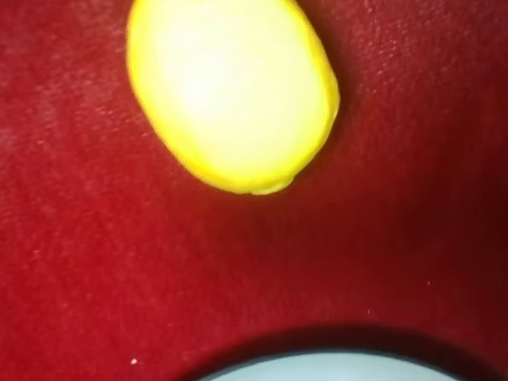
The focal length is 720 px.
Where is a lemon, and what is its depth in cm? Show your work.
Location: (232, 76)
Edge pixels: (150, 120), (308, 22)
Span in the image = √((308 - 150)² + (120 - 22)²) = 186 px
True span ≈ 5.7 cm
Depth = focal length · true span / span in the image = 720 · 5.7 / 186 = 22.1 cm
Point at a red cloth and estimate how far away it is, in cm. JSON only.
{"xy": [13, 243], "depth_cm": 26.6}
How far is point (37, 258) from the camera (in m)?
0.268
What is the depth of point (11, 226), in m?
0.266
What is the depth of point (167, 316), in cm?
27.6
